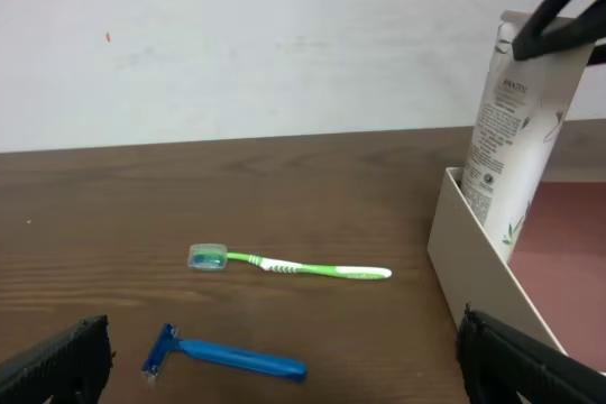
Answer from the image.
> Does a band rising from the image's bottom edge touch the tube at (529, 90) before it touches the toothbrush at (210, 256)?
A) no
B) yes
A) no
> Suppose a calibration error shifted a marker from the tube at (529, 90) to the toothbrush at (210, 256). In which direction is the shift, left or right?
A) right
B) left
B) left
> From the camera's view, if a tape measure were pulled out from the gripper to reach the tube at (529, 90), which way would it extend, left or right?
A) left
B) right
B) right
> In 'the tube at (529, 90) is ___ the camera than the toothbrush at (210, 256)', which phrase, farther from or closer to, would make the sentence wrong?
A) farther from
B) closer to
A) farther from
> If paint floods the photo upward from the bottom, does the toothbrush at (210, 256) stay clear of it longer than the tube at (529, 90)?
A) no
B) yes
A) no
